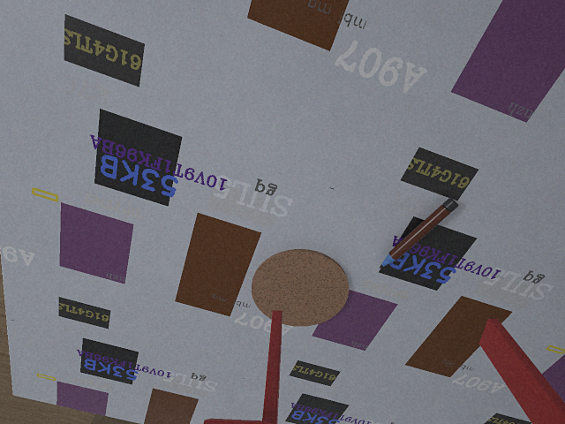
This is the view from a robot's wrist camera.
Compute the x-y correction (end-effector frame, no approach) needed to point the gripper at the point at (x=183, y=124). 11.3 cm left / 3.2 cm up
Give the two-axis move, ignoring depth, that centers the gripper on the point at (x=299, y=32). 2.5 cm left / 9.3 cm up
what's the forward distance to the point at (x=71, y=170) from the fingertips along the gripper's pointing direction 17.5 cm
would 28 cm of forward travel leave the gripper short of the coaster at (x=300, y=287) no
Quick sanity check: is the pen closer than 10 cm to the end effector tips? no
